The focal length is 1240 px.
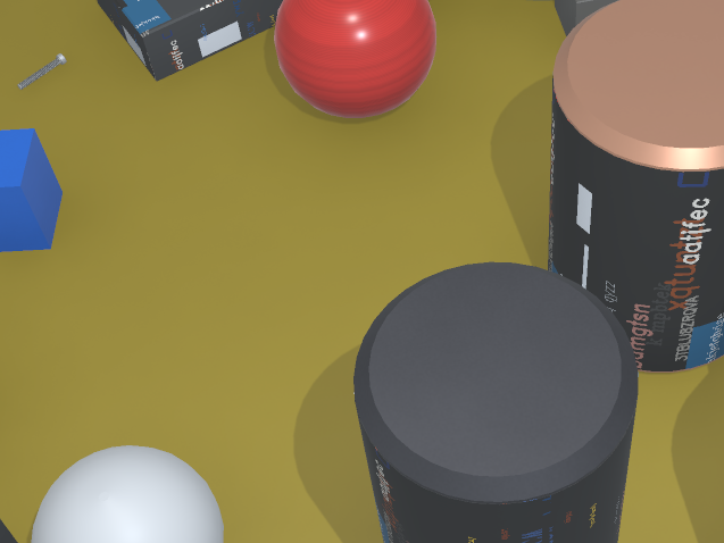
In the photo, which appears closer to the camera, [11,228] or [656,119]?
[656,119]

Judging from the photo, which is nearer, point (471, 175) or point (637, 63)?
point (637, 63)

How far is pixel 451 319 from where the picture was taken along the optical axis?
29.5cm

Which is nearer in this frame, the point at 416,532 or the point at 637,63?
the point at 416,532

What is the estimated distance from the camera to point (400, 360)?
28.9cm

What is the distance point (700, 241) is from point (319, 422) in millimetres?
143

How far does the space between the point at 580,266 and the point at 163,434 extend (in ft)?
0.500

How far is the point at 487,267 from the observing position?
0.994 feet

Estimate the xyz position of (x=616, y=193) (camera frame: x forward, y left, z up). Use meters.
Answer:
(0.354, -0.073, 0.022)

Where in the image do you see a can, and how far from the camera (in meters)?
[675, 167], 0.337 meters

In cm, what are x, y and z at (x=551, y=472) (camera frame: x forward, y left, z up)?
(26.9, -4.1, -4.3)

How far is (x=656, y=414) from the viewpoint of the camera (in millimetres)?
412

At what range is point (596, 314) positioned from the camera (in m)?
0.291

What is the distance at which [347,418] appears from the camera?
423 mm

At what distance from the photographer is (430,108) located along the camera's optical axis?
50.9cm

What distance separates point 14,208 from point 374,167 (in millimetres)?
138

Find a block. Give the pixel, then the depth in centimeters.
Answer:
(9, 190), 45.6 centimeters

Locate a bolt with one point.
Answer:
(42, 70)

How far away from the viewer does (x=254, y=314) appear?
0.454 m

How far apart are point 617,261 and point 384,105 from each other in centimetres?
14.2
